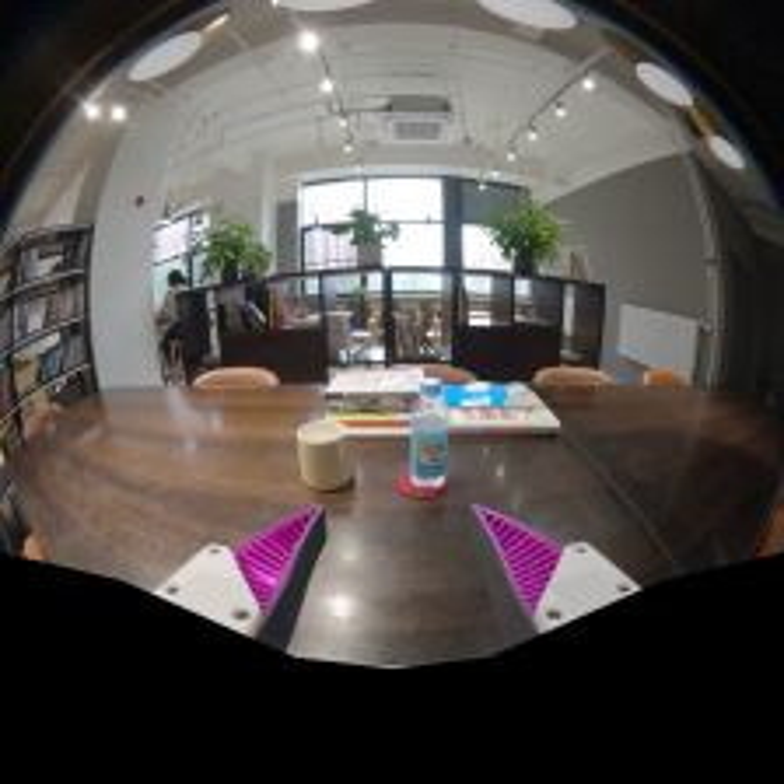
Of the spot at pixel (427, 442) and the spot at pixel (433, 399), the spot at pixel (427, 442) is lower.
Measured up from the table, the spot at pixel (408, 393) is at 0.074 m.
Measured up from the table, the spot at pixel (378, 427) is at 0.016 m.
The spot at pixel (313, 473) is 0.035 m above the table.
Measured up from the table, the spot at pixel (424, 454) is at 0.067 m.
